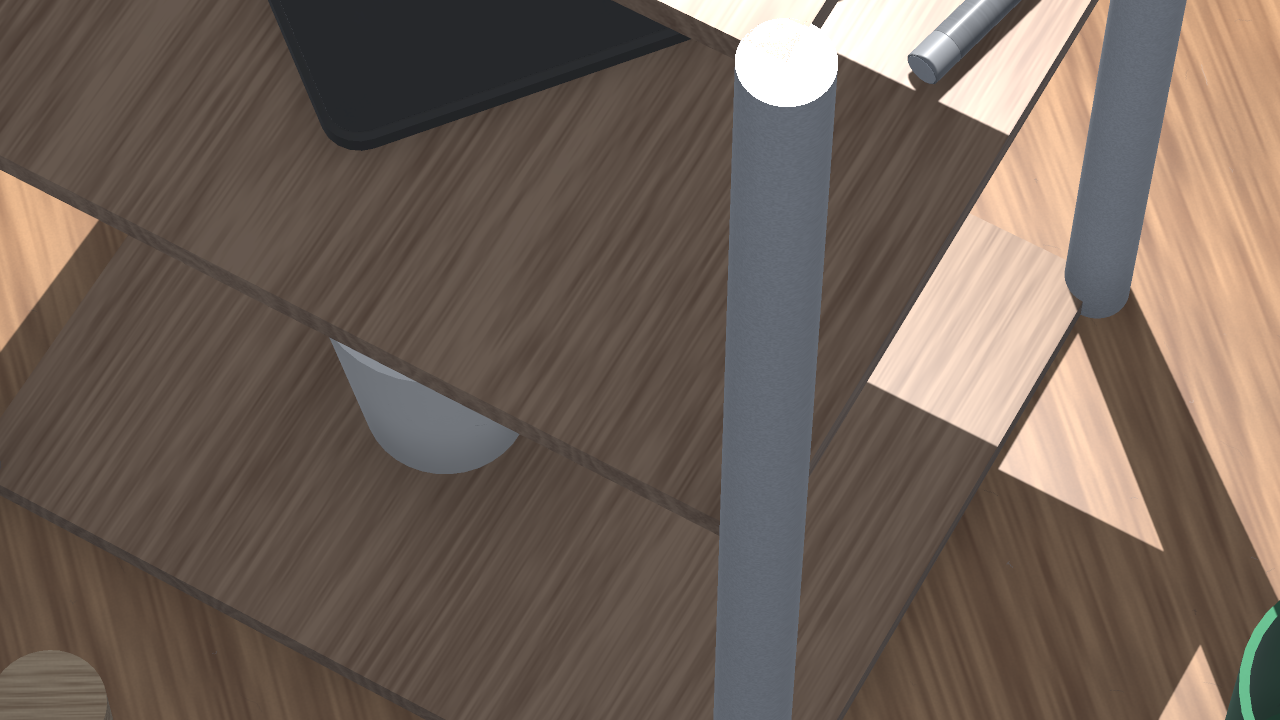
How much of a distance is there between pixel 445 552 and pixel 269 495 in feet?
0.191

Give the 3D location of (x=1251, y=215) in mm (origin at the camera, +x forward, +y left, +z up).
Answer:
(1505, -197, 46)

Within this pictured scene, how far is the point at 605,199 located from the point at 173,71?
4.78 inches

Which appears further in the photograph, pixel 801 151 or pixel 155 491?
pixel 155 491

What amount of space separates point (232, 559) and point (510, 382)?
0.261 meters

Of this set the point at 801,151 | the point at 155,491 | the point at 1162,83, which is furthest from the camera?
the point at 155,491

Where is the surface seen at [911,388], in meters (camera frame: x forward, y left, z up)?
(1.467, -0.085, -0.009)

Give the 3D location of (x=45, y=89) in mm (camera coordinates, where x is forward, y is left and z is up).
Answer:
(1243, 158, 72)

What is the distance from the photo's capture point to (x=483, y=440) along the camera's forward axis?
4.699 ft

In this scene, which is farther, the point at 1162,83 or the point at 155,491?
the point at 155,491

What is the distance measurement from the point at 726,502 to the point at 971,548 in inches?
12.35

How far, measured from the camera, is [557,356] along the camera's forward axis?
1207 mm

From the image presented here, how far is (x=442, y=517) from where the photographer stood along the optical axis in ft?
4.748

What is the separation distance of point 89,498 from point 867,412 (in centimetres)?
24.3

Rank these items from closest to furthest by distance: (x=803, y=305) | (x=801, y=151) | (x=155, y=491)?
(x=801, y=151) < (x=803, y=305) < (x=155, y=491)

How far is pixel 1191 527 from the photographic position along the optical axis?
4.774ft

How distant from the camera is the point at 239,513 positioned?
1448 millimetres

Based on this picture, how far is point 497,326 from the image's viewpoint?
121.1 centimetres

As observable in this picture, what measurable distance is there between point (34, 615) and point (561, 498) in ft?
0.545

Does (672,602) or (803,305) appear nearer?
(803,305)

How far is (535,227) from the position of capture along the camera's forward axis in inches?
48.18

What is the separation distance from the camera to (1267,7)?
1541 millimetres

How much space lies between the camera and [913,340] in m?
1.475
